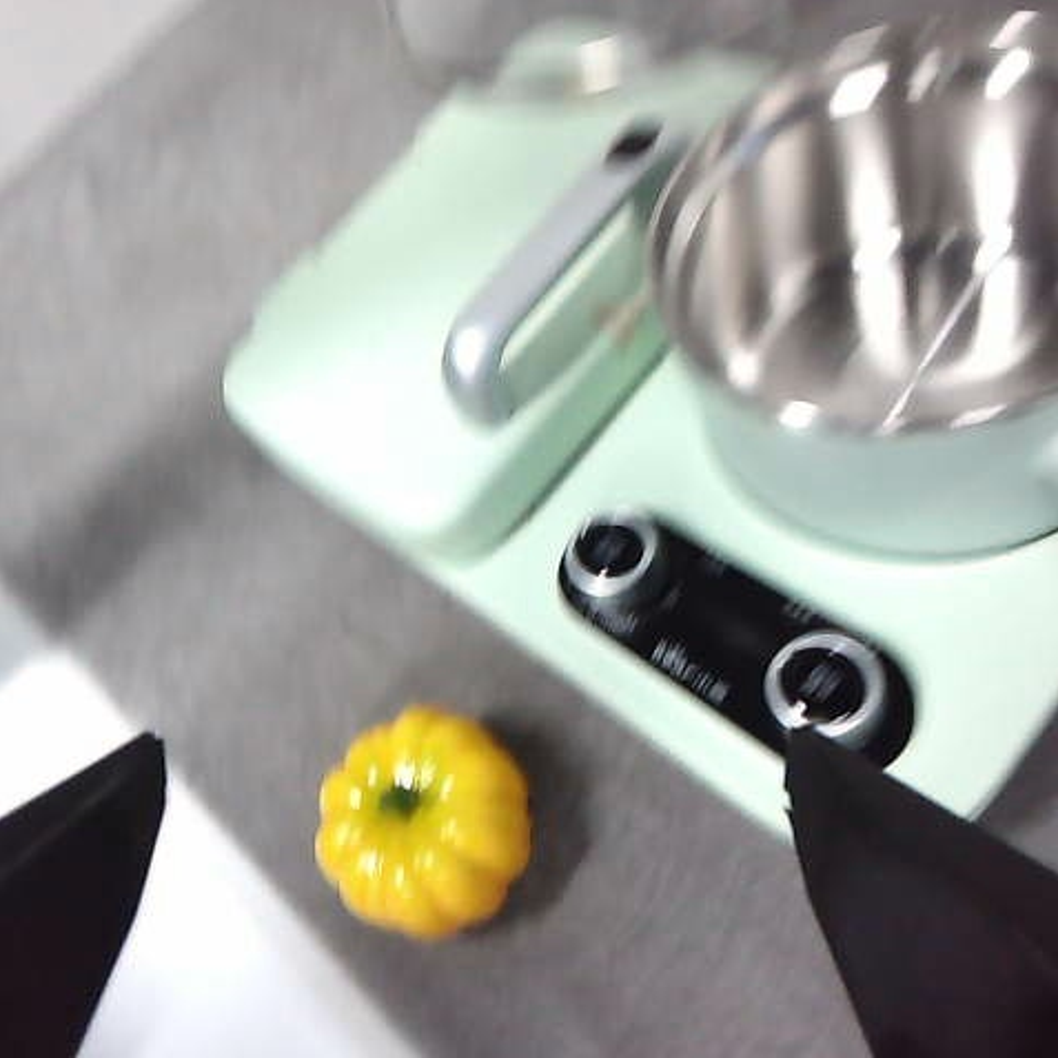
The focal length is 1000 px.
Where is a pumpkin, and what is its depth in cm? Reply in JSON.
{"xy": [420, 819], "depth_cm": 35.9}
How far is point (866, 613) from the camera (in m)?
0.329
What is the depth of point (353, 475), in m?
0.400
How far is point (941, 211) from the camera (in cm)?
31.4
